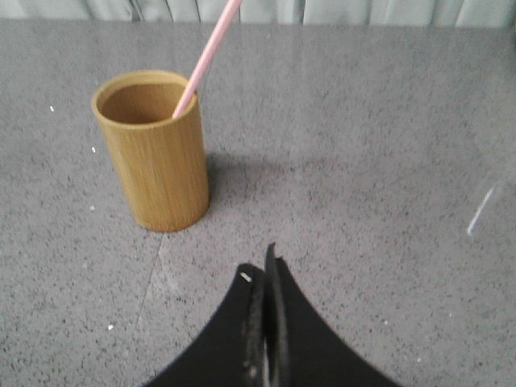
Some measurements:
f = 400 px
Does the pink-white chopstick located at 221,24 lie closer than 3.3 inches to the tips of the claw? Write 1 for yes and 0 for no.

0

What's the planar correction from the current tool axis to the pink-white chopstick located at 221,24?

left: 1.1 inches, up: 3.0 inches

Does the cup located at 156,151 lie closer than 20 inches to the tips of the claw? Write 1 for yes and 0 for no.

1

